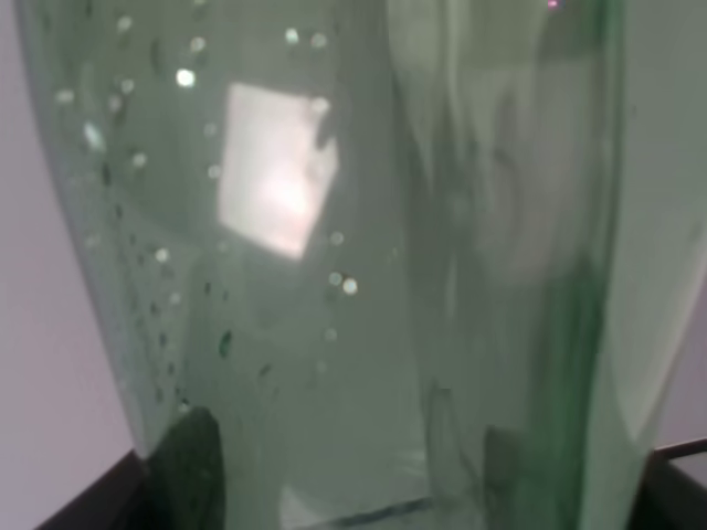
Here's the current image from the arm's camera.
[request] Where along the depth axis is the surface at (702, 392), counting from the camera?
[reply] I'd estimate 27.3cm.
